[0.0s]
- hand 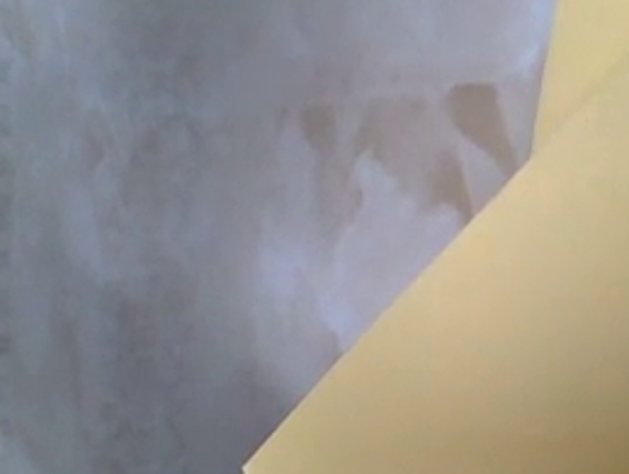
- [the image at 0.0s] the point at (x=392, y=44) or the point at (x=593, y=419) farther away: the point at (x=392, y=44)
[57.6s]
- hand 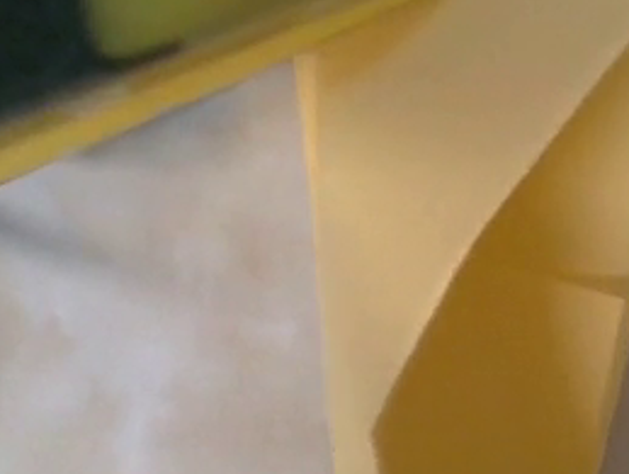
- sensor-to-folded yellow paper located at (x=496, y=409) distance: 9.3 centimetres
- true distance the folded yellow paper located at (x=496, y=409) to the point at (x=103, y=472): 5.6 centimetres
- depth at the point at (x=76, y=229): 13.4 centimetres
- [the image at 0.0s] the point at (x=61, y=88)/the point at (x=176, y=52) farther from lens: the point at (x=61, y=88)
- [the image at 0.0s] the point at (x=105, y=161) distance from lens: 22.7 centimetres
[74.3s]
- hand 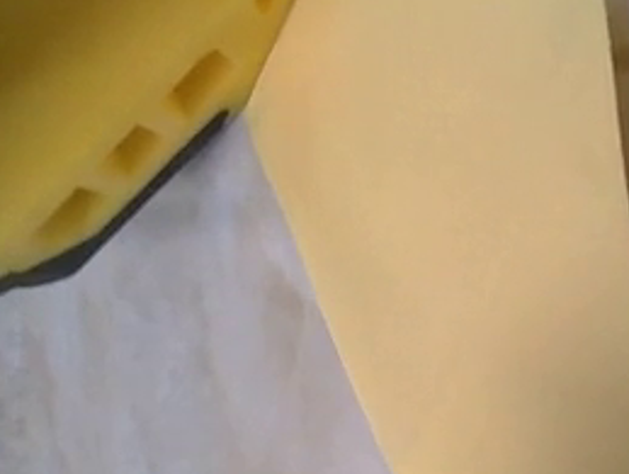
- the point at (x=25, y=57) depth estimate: 11.4 centimetres
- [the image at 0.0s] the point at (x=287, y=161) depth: 16.0 centimetres
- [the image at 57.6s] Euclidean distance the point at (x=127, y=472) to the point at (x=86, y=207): 3.6 centimetres
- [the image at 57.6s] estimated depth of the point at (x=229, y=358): 11.7 centimetres
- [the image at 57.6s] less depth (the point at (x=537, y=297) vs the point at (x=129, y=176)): the point at (x=537, y=297)
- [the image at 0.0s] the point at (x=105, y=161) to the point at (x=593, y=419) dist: 16.5 centimetres
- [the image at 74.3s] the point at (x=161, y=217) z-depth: 16.9 centimetres
